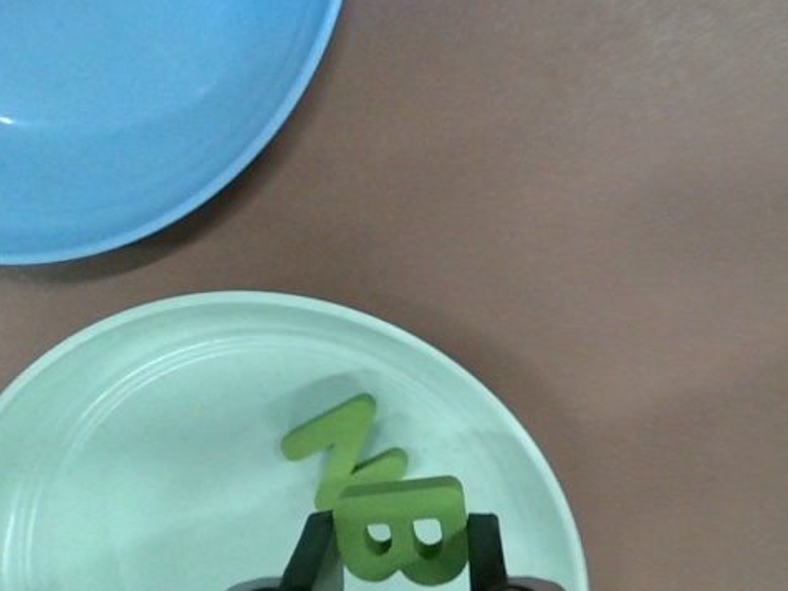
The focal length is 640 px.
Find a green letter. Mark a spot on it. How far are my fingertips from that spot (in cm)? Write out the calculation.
Where the fingertips would meet: at (403, 545), depth: about 16.4 cm
Green letter: at (399, 504), depth: about 15.2 cm
Forward = object depth - fingertip depth = 15.2 - 16.4 = -1.2 cm
Right of the fingertips: about 0.0 cm
Down from the fingertips: about -1.4 cm
Total distance = sqrt(forward^2 + right^2 + down^2) = sqrt((-1.2)^2 + 0.0^2 + (-1.4)^2) = 1.8 cm
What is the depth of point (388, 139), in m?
0.203
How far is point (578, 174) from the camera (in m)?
0.203
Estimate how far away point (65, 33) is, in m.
0.197
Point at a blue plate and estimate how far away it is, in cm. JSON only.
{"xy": [108, 60], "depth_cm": 19.8}
